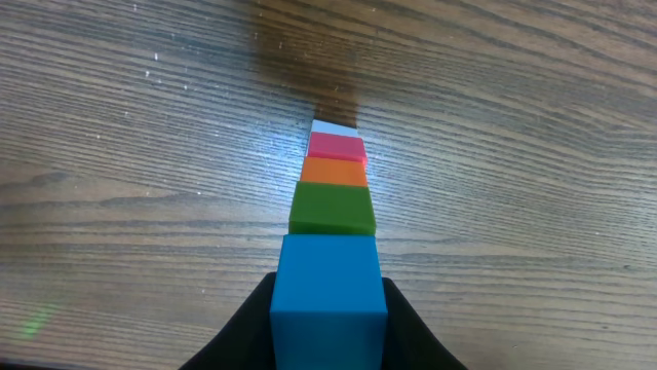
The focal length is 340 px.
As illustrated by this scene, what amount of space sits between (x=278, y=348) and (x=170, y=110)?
0.167m

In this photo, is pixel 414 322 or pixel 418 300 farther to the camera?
pixel 418 300

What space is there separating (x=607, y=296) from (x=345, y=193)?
0.262m

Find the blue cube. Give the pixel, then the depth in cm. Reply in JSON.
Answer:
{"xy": [329, 302], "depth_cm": 7.4}

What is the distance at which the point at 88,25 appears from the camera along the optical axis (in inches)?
6.74

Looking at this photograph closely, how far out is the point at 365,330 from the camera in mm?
70

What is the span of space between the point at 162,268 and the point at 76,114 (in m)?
0.116

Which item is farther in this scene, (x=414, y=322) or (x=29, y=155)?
(x=29, y=155)

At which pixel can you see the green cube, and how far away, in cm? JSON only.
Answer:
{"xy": [331, 209], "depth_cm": 10.2}

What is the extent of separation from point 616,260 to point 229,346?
28.2cm

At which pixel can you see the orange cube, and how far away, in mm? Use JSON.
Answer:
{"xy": [336, 171], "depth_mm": 127}

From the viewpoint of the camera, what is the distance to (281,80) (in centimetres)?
18.3

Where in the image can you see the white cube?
[336, 130]

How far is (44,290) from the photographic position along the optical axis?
0.255 meters

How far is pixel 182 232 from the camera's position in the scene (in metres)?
0.228

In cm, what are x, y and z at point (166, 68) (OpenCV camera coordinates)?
(-8.6, -6.5, 18.0)

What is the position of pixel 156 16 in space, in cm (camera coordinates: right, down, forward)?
(-8.6, -8.7, 16.9)

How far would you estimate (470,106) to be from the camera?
0.187 meters

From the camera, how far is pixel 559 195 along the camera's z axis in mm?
212

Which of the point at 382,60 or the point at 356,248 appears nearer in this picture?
the point at 356,248

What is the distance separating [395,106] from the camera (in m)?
0.188
